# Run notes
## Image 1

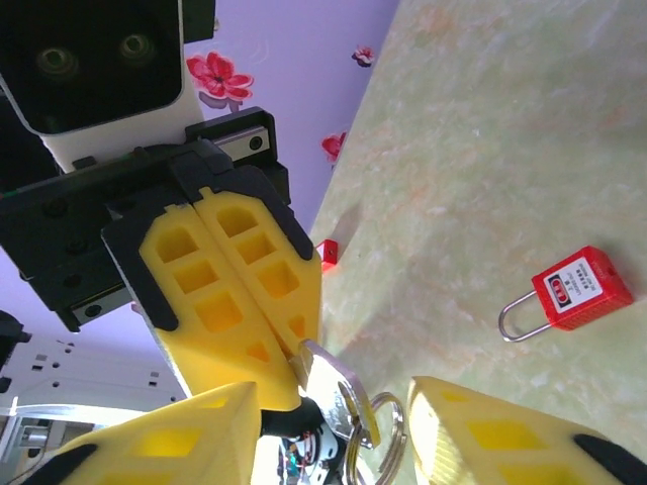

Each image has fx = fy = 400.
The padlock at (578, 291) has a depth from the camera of 24.7 centimetres.
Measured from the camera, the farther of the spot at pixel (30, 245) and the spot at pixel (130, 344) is the spot at pixel (130, 344).
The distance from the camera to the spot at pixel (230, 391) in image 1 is 8.3 centimetres.
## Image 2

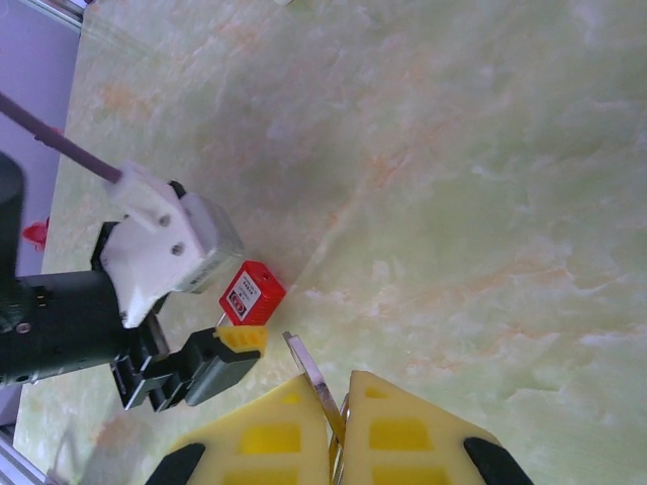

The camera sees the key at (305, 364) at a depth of 8.8 centimetres.
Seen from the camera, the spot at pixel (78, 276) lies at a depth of 22.0 centimetres.
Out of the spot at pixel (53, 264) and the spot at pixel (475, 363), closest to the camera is the spot at pixel (475, 363).
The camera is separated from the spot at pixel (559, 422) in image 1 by 6.7 centimetres.
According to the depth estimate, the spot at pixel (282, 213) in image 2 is 32.5 centimetres from the camera.
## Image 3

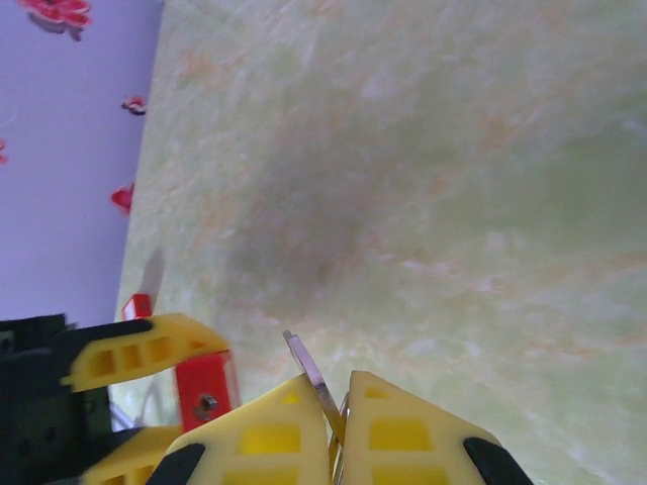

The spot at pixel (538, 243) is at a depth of 22.0 centimetres.
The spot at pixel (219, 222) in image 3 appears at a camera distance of 45.2 centimetres.
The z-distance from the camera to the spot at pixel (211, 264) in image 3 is 45.3 centimetres.
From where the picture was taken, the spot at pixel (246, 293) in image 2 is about 30.5 centimetres away.
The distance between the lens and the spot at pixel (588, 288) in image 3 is 20.1 centimetres.
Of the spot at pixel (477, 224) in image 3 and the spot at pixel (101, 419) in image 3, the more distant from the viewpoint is the spot at pixel (477, 224) in image 3.
